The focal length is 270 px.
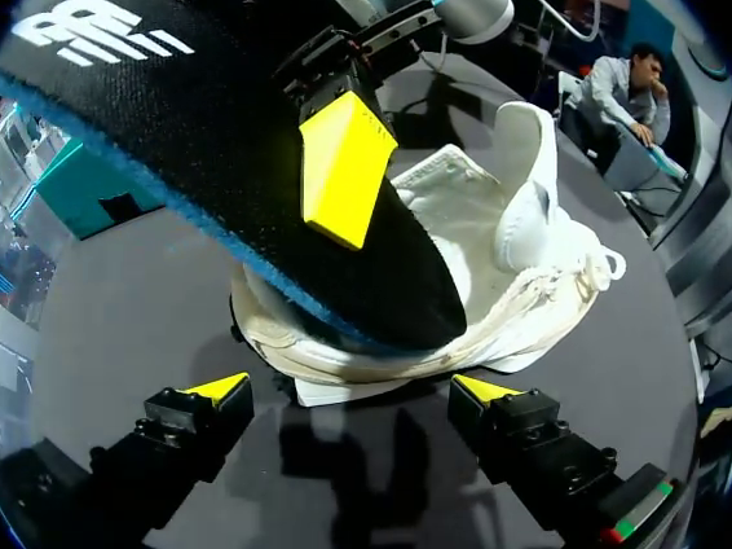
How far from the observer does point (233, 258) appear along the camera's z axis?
0.771 feet

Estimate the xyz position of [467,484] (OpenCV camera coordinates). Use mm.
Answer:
(71, 145, 138)

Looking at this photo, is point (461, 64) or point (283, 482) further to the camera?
point (461, 64)

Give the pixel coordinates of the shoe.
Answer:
(501, 297)

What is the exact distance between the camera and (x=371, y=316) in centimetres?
7.6

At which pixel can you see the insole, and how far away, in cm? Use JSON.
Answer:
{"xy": [217, 166], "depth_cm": 4.6}

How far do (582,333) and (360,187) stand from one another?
0.248 m

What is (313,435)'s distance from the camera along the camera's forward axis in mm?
161

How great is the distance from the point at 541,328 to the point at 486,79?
68.6 cm

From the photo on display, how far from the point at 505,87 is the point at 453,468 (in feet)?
2.485

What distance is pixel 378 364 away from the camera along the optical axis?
0.114 meters

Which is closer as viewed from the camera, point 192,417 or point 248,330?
point 192,417

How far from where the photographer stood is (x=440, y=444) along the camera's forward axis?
0.513 ft

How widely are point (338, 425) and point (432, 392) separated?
69mm

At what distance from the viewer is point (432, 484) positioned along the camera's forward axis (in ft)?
0.463

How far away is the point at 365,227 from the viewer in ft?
0.240

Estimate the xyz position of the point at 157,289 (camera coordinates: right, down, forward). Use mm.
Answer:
(-211, 14, 218)

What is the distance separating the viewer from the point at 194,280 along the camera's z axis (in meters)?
0.223

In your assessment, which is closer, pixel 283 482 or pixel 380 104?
pixel 283 482
